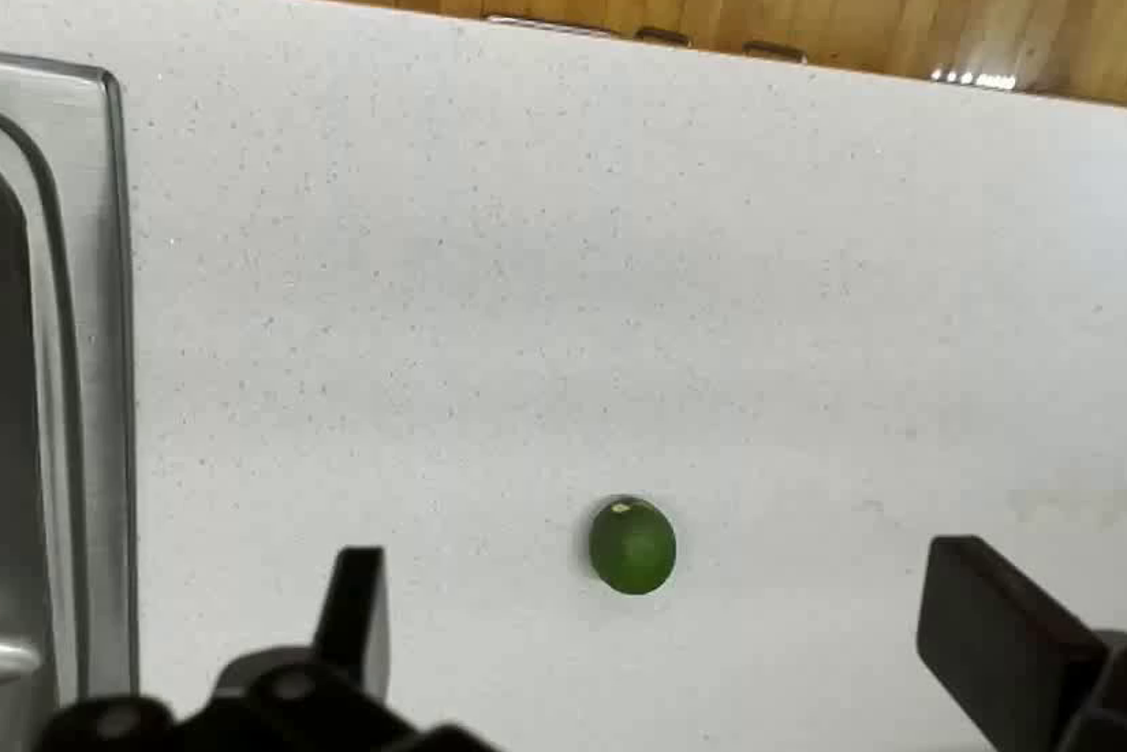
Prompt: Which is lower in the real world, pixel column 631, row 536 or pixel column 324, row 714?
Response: Pixel column 631, row 536 is lower.

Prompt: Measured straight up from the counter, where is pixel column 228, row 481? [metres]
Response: It's 0.000 m up.

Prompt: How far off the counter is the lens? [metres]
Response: It's 0.542 m up.

